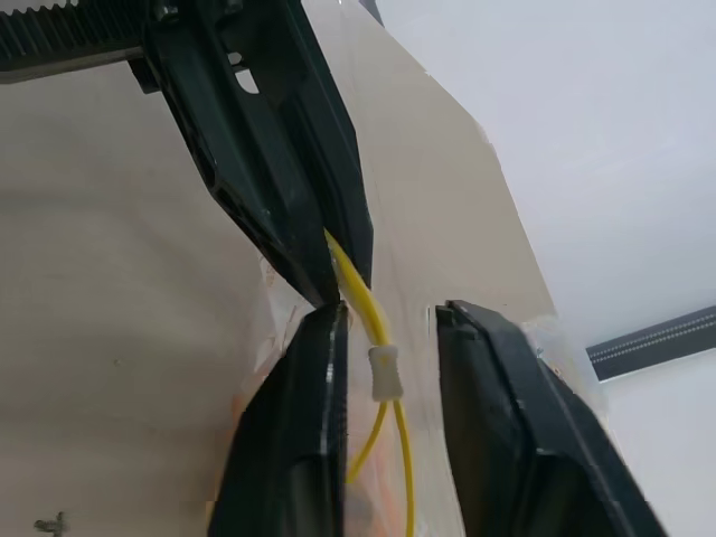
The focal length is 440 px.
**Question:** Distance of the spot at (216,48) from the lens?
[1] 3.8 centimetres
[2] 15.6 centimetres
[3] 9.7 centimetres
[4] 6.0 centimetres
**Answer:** 3

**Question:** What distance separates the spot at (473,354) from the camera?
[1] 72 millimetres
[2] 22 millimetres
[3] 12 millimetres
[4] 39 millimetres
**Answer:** 1

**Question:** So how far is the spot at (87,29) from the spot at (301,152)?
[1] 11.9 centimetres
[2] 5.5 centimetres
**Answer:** 2

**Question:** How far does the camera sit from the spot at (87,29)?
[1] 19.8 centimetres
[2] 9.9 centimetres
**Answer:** 2

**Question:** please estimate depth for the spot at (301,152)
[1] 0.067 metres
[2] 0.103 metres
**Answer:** 2

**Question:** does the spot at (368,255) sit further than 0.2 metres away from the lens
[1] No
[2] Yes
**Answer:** 1

